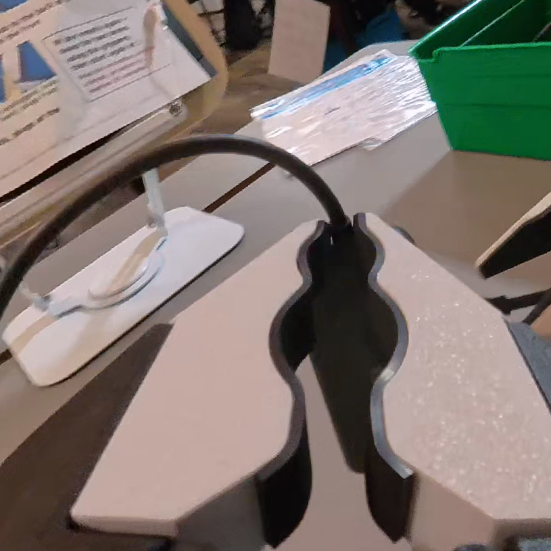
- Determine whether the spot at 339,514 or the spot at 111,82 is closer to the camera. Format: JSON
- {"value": "spot at 339,514"}
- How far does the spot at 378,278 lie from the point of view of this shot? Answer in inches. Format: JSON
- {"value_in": 4.2}
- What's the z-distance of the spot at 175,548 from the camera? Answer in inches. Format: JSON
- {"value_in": 2.5}
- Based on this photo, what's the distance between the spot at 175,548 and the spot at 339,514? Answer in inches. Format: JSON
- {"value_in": 8.9}
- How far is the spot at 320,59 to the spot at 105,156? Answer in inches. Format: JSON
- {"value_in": 101.4}
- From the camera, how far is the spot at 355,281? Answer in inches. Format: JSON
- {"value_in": 5.7}
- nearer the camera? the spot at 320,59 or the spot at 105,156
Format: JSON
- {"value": "spot at 105,156"}
